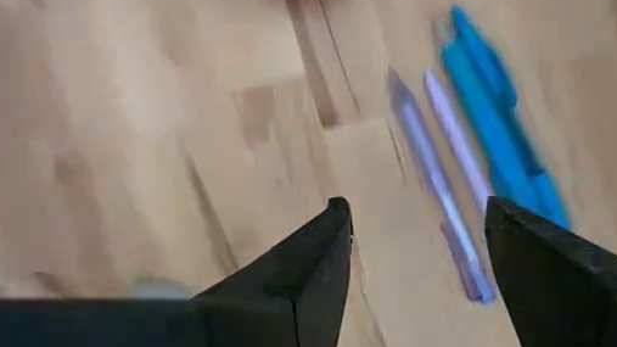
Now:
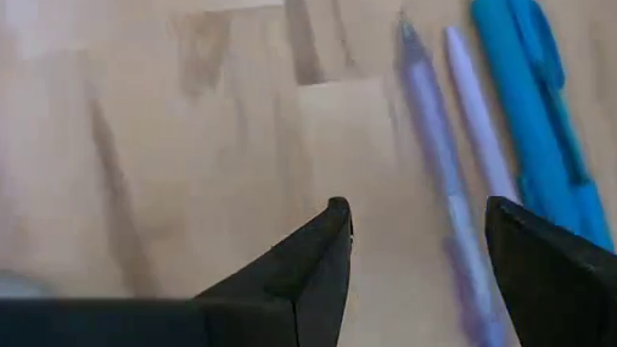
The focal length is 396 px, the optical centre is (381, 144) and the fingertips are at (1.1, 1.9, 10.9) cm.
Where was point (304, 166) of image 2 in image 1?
[334, 185]
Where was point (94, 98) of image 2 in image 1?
[189, 157]
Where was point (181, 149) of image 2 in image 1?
[250, 183]
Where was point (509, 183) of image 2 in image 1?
[483, 179]
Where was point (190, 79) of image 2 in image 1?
[249, 135]
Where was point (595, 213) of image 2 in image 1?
[550, 194]
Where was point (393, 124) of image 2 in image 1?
[395, 149]
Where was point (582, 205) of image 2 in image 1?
[538, 188]
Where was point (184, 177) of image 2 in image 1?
[254, 202]
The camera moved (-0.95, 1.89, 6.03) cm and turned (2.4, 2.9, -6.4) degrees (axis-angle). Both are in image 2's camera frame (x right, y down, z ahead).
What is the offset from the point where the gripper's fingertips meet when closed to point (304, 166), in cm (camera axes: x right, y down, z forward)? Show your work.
Match in image 1: (334, 185)
Lens distortion: small
Without the rotation = (334, 185) rotated by (-2.4, -2.9, 6.4) degrees = (308, 195)
Parallax in y = 195 − 166 = 29 px
Pixels from centre = 195 − 144 = 51 px
Depth = (focal length × move down − pixels from centre × move ahead) / parallax = (396 × 1.89 − 51 × 6.03) / 29 = (748.44 − 307.53) / 29 = 440.91 / 29 = 15.2 cm
Right of the camera = (x − centre x) × depth / focal length = (304 − 381) × 15.2 / 396 = -3.0 cm
Down from the camera = (y − centre y) × depth / focal length = (166 − 144) × 15.2 / 396 = 0.8 cm
From the fingertips = (right, down, depth) − fingertips = (-3.0, 0.8, 15.2) − (1.1, 1.9, 10.9) = (-4.1, -1.1, 4.3) cm
If I closed now, would that point be between the fingertips? no
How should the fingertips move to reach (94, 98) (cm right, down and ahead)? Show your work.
Match in image 1: (189, 157)
Lens distortion: small
Without the rotation = (189, 157) rotated by (-2.4, -2.9, 6.4) degrees = (162, 151)
Parallax in x = 162 − 94 = 68 px
Pixels from centre = 162 − 381 = -219 px
Depth = (focal length × move right − pixels from centre × move ahead) / parallax = (396 × (-0.95) − (-219) × 6.03) / 68 = (-376.2 − (-1320.57)) / 68 = 944.37 / 68 = 13.9 cm
Right of the camera = (x − centre x) × depth / focal length = (94 − 381) × 13.9 / 396 = -10.1 cm
Down from the camera = (y − centre y) × depth / focal length = (98 − 144) × 13.9 / 396 = -1.6 cm
From the fingertips = (right, down, depth) − fingertips = (-10.1, -1.6, 13.9) − (1.1, 1.9, 10.9) = (-11.2, -3.5, 3.0) cm
If I closed now, would that point be between the fingertips? no
